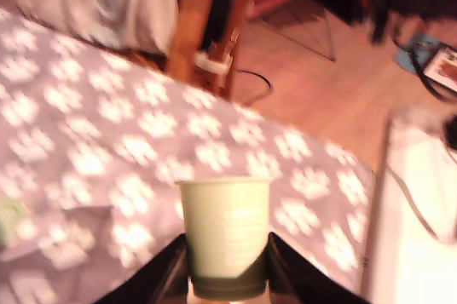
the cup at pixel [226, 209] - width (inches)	1.0
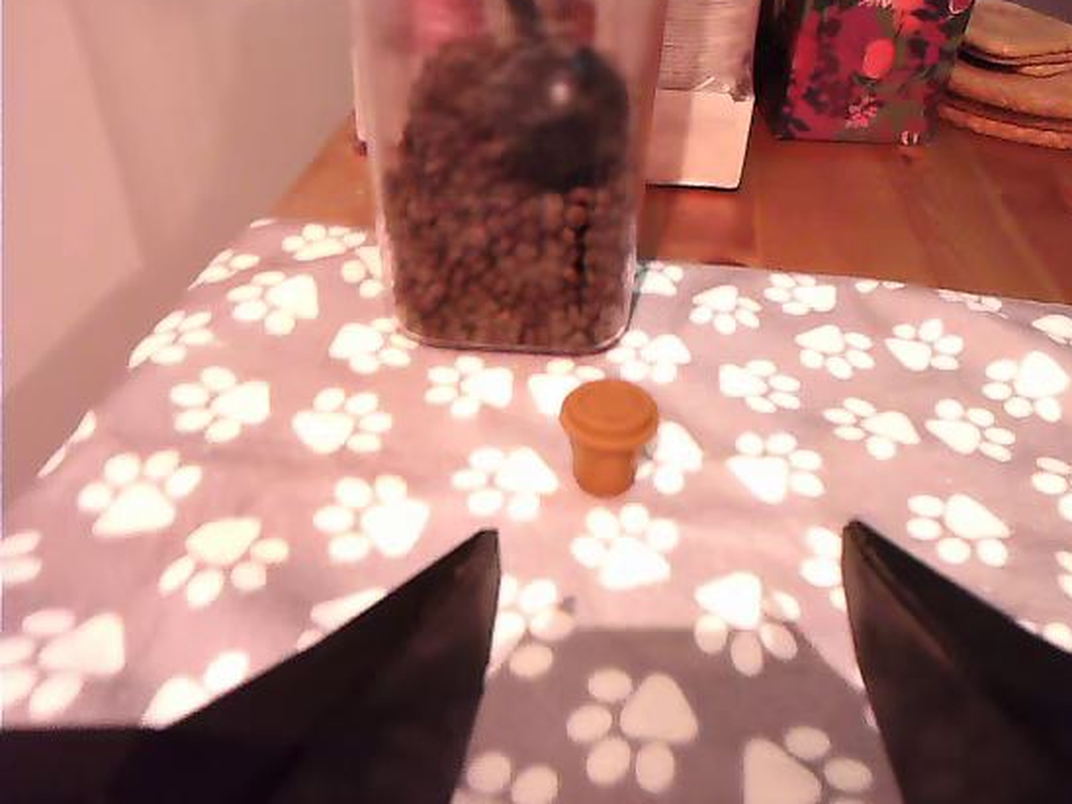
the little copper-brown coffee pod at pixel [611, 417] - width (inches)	1.1
